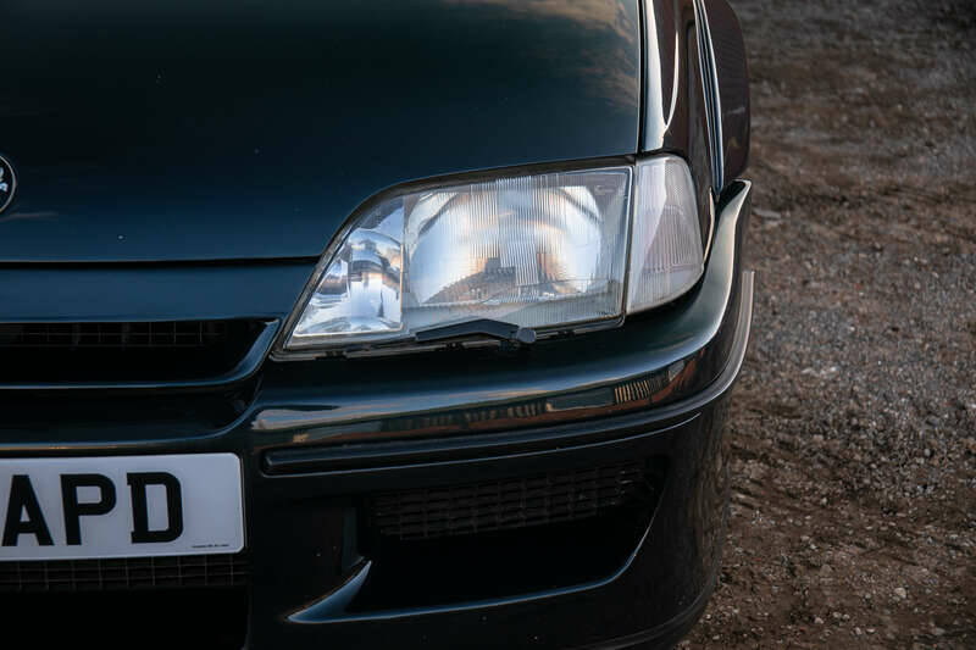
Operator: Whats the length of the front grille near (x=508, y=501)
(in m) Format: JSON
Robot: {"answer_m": 0.33}
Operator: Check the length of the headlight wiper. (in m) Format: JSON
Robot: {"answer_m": 0.14}
